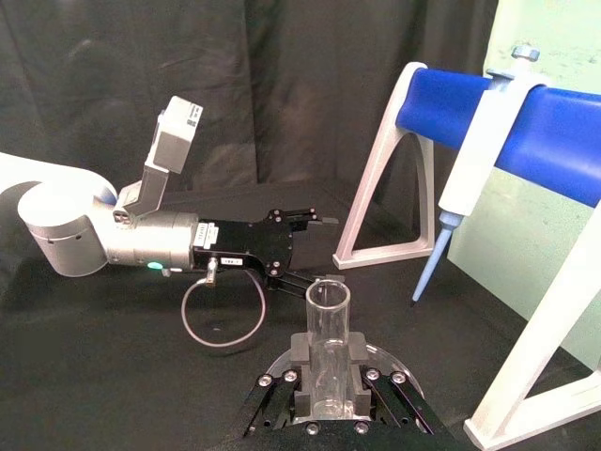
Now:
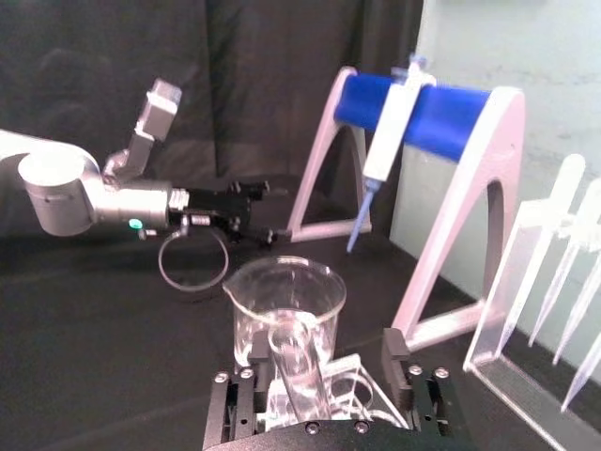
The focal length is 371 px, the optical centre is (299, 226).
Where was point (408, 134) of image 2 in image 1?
[503, 157]
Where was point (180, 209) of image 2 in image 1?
[207, 248]
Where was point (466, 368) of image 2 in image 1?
out of view
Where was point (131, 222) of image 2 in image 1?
[150, 264]
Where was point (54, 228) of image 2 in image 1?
[64, 270]
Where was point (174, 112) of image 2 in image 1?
[190, 137]
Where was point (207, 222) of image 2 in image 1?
[239, 263]
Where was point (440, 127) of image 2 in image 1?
[561, 151]
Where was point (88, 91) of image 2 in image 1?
[119, 94]
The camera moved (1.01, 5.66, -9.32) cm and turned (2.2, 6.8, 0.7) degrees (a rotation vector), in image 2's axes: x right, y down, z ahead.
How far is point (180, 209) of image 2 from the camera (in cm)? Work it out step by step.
In image 1: (207, 248)
Lens distortion: small
Without the rotation = (207, 248) rotated by (-2.2, -6.8, -0.7) degrees = (159, 265)
Disparity in y = 265 − 209 = 56 px
Pixels from centre = 265 − 226 = 39 px
Depth = (focal length × move down − pixels from centre × move ahead) / disparity = (371 × 5.66 − 39 × (-9.32)) / 56 = (2099.86 − (-363.48)) / 56 = 2463.34 / 56 = 44.0 cm
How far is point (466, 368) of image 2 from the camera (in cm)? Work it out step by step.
In image 1: out of view, so can't triangulate
Depth by eye ≈ 39.4 cm
